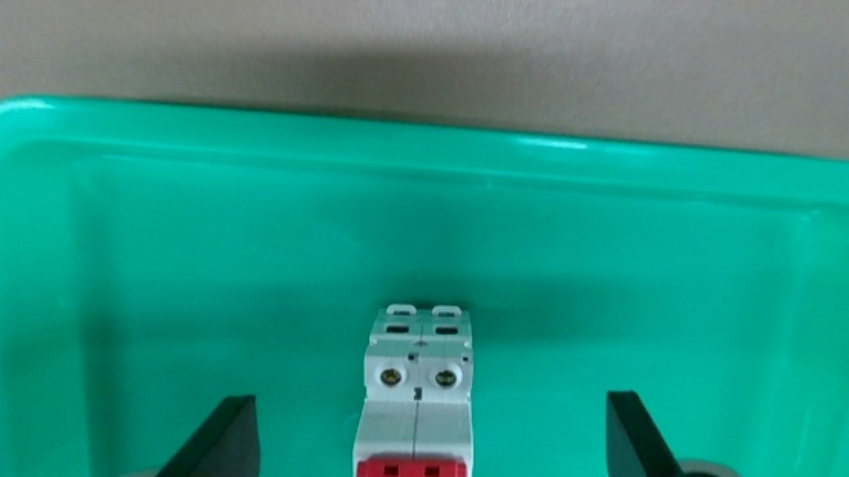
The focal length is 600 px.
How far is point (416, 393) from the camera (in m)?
0.192
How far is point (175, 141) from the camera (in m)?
0.191
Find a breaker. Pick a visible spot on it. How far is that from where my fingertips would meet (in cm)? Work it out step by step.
Where the fingertips would meet: at (432, 404), depth ≈ 16.4 cm
Breaker: at (417, 447), depth ≈ 17.5 cm
Ahead = object depth − fingertip depth = 17.5 − 16.4 = 1.1 cm
Right of the fingertips ≈ -0.5 cm
Down from the fingertips ≈ 1.7 cm
Straight-line distance = √(ahead² + right² + down²) = √(1.1² + (-0.5)² + 1.7²) = 2.1 cm
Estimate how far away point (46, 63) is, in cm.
20.8
